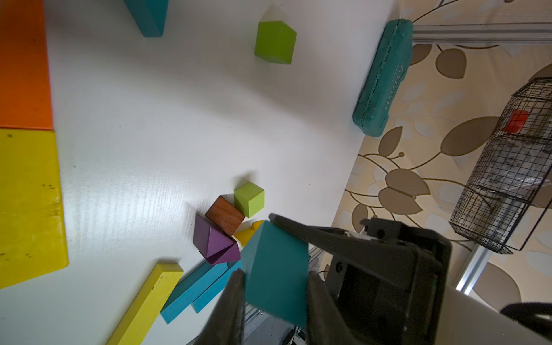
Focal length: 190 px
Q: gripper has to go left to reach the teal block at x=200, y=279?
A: yes
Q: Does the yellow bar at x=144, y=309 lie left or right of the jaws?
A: left
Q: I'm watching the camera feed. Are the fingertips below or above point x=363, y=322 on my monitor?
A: above
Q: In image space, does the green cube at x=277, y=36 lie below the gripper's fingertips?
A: no
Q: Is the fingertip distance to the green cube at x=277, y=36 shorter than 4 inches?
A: no
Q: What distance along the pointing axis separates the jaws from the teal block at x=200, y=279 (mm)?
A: 100 millimeters
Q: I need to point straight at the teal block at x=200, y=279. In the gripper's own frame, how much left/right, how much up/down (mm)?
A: left by 96 millimeters, down by 138 millimeters
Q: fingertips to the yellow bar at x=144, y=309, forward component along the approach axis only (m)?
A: 0.054 meters
